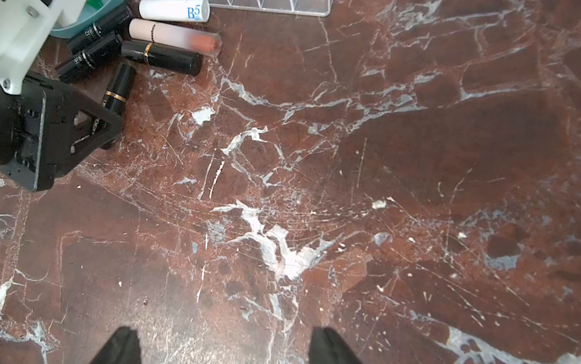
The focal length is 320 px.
From where the picture was taken, the spot at column 443, row 165 is about 0.25 metres away.
From where the picture was taken, the spot at column 487, row 307 is about 0.24 metres away.
The estimated depth of the spot at column 1, row 251 from the camera is 0.29 metres.
The Euclidean distance from the spot at column 487, row 307 to the spot at column 1, row 251 measures 0.42 metres.
The spot at column 510, row 350 appears at a camera distance of 0.24 metres.
Measured from the camera, the spot at column 218, row 316 is 0.26 metres away.
From the spot at column 517, row 236 to the spot at column 443, row 165 it is 0.06 metres.
